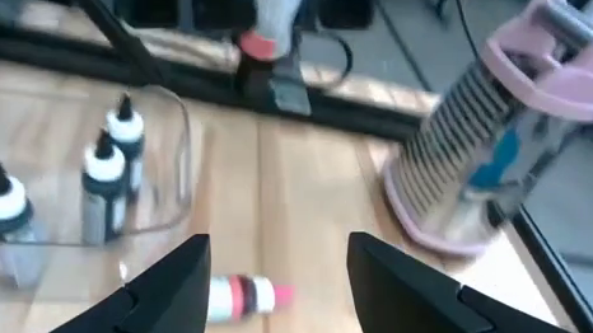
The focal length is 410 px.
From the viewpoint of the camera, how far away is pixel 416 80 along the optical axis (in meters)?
2.811

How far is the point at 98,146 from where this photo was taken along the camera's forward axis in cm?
29.2

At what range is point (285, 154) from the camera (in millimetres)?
533

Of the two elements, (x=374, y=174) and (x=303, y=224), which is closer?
(x=303, y=224)

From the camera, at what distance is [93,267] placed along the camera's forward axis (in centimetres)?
33.2

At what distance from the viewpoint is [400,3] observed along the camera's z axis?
161.62 inches

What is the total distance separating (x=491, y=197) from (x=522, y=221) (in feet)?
0.527

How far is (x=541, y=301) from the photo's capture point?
18.91 inches

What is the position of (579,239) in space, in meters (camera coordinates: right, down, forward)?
(1.411, 0.371, 2.205)

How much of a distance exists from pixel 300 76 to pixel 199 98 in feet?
0.528

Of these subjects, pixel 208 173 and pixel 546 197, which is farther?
pixel 546 197

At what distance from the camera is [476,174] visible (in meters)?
0.427

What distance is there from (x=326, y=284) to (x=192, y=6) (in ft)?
0.894

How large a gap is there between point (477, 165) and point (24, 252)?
40.5cm

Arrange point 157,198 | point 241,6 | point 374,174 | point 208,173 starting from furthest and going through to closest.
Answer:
point 374,174 > point 208,173 > point 157,198 > point 241,6

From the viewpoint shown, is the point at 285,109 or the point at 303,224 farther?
the point at 285,109

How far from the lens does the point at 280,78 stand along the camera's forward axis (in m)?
0.596

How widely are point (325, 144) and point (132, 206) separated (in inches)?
11.03

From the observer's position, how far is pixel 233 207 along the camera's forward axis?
436 mm

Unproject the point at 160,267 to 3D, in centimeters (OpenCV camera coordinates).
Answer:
(-2.7, 2.0, 8.0)

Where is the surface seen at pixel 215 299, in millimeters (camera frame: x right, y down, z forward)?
(-64, 105, 317)

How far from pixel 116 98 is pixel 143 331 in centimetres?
51.1

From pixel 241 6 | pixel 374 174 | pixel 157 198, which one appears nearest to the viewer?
pixel 241 6
